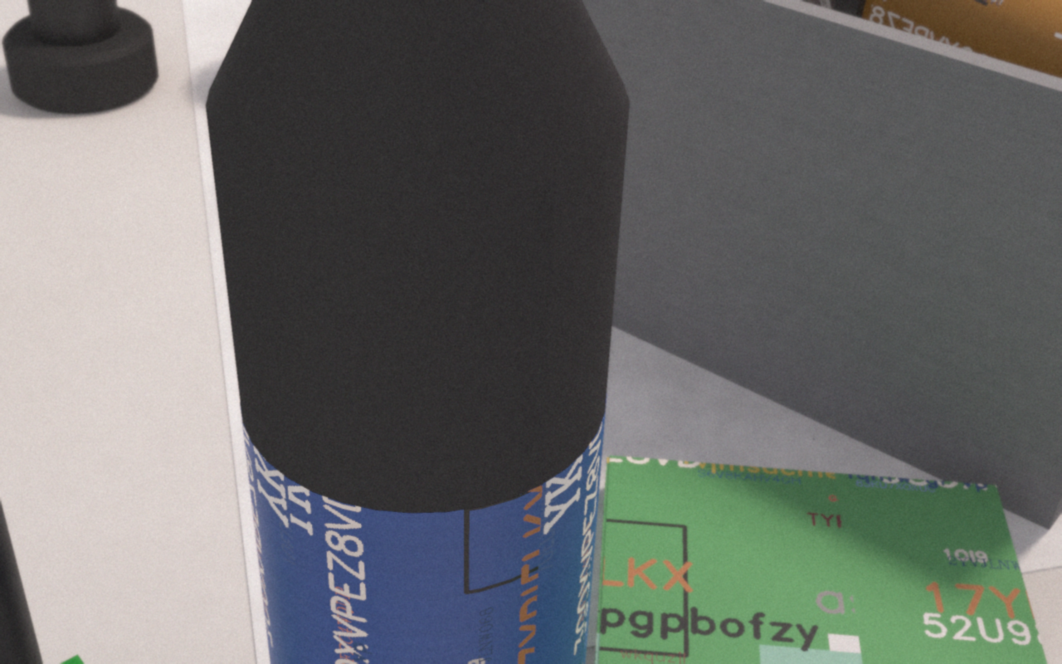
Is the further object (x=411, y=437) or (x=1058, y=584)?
(x=1058, y=584)

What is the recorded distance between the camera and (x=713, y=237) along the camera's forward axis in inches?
22.26

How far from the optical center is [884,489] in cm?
51.7

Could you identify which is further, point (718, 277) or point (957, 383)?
point (718, 277)

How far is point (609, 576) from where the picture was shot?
476 millimetres

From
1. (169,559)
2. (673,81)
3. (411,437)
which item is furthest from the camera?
(673,81)

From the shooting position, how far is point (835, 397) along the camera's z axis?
562 millimetres

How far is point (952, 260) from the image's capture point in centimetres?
49.9

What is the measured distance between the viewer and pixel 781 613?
1.523ft

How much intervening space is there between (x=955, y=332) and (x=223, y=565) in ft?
0.925

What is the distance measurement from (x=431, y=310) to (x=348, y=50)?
5.2cm

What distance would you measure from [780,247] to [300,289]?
312mm

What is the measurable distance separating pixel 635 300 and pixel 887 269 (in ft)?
0.414

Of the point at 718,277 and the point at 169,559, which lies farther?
the point at 718,277

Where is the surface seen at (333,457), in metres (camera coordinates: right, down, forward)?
(-0.042, 0.027, 0.293)

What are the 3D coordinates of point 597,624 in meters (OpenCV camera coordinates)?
(0.022, 0.097, 0.459)

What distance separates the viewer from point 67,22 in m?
0.763

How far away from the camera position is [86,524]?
0.513 meters

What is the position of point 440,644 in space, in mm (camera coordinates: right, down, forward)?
(-21, 73, 323)

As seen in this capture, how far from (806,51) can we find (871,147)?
42mm

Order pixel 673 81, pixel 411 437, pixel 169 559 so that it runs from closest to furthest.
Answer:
pixel 411 437 → pixel 169 559 → pixel 673 81

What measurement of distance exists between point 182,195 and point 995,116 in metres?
0.416

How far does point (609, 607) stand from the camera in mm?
464
